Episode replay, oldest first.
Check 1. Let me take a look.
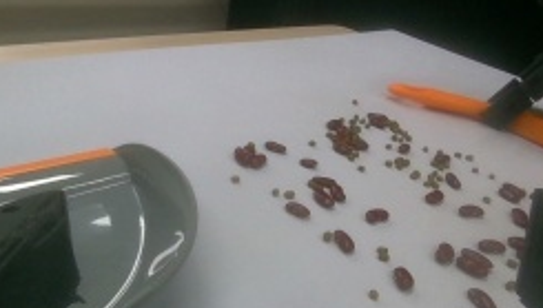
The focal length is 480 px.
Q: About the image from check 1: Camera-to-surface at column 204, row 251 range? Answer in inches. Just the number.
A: 9.0
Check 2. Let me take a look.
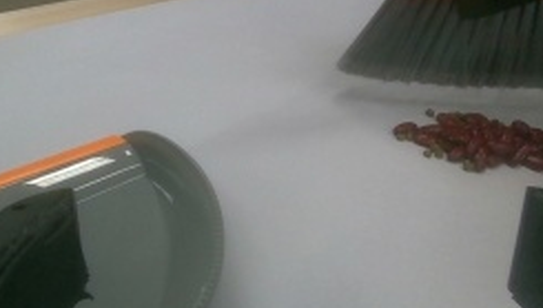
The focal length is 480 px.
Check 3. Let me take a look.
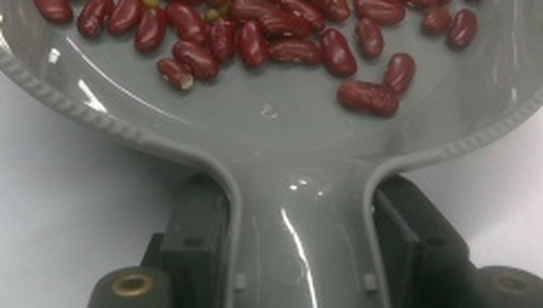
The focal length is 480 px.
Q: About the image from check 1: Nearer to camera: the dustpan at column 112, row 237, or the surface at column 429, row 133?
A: dustpan at column 112, row 237
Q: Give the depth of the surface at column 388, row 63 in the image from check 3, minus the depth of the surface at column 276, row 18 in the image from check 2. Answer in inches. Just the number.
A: -10.7
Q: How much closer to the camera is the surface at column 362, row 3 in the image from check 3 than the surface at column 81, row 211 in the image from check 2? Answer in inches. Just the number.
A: 2.0
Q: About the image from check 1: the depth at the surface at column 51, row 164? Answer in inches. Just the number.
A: 10.3
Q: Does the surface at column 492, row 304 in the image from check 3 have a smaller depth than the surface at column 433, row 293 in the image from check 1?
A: Yep
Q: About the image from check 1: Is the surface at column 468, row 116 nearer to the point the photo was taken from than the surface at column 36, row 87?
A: Nope
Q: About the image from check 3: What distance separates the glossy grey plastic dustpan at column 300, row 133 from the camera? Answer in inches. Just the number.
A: 5.2
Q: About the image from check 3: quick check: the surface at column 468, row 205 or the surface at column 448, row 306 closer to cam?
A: surface at column 448, row 306
